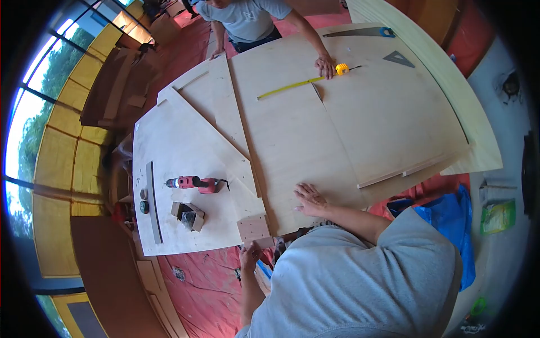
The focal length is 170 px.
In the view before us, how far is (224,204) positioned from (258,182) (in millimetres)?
208

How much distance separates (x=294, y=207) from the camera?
0.766 m

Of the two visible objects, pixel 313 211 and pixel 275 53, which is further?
pixel 275 53

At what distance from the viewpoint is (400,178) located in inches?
24.83

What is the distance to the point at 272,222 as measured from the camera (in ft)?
2.571

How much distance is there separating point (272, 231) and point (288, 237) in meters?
0.103

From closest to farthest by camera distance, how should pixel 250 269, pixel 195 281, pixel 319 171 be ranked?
pixel 250 269 < pixel 319 171 < pixel 195 281

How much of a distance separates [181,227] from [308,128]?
0.914 metres

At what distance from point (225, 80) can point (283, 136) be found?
0.570m

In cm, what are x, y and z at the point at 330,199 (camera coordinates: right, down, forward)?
(25.9, 11.0, 72.7)

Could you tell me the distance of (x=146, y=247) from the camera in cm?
97.0

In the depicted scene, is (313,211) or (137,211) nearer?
(313,211)

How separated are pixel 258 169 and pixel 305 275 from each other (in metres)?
0.609

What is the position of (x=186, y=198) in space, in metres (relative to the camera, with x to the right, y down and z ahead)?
(-0.501, 0.143, 0.941)

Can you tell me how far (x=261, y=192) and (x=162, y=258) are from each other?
1950 millimetres

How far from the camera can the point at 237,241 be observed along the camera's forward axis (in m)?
0.798

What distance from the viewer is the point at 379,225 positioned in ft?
1.234

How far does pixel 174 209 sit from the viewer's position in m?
0.850

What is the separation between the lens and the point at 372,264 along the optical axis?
0.678 ft

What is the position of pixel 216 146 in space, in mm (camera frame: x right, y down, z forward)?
(-286, -148, 878)

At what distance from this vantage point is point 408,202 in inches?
45.73

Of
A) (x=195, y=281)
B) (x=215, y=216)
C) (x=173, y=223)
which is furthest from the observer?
(x=195, y=281)
